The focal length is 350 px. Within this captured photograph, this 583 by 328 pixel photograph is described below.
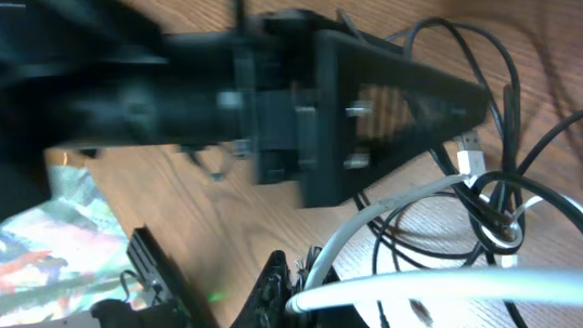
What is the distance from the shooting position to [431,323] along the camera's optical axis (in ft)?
1.10

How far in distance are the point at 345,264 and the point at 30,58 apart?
0.35 metres

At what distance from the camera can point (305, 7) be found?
0.45 meters

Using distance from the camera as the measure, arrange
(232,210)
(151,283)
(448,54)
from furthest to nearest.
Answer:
(151,283)
(232,210)
(448,54)

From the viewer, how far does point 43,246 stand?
0.99 m

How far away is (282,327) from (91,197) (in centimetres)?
110.1

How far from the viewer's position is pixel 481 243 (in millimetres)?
307

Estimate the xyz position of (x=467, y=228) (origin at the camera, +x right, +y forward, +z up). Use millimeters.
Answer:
(159, 318, -59)

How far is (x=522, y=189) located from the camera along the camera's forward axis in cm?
29.1

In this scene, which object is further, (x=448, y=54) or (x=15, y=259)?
(x=15, y=259)

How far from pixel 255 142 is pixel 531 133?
0.26 meters

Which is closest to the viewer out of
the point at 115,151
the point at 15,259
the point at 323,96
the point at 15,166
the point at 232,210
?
the point at 323,96

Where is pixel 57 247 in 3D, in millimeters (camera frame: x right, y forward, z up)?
(-681, 1018, -243)

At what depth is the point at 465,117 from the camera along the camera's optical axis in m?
0.14

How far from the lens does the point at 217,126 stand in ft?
0.53

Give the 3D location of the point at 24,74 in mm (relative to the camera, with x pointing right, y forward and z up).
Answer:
(-97, 125, 33)

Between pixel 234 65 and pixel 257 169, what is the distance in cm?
4.8

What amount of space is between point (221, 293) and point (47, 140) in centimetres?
42.9

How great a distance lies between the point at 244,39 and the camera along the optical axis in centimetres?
14.9

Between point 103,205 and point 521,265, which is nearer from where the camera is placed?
point 521,265

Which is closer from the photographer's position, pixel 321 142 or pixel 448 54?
pixel 321 142

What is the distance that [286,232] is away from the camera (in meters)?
0.46

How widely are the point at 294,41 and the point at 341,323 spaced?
0.13 metres
